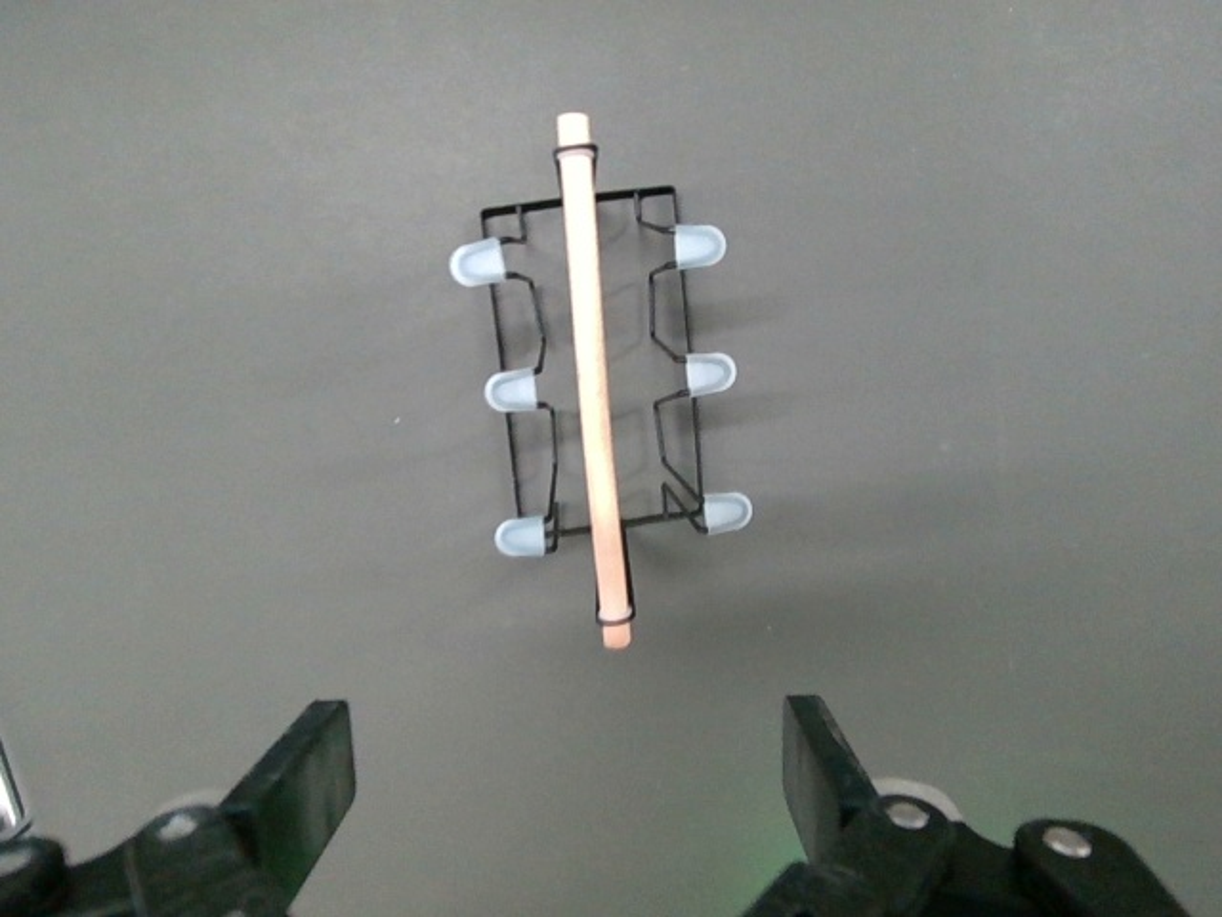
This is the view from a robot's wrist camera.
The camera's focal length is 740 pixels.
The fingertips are 14.4 inches off the table.
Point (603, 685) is 0.0 inches above the table.
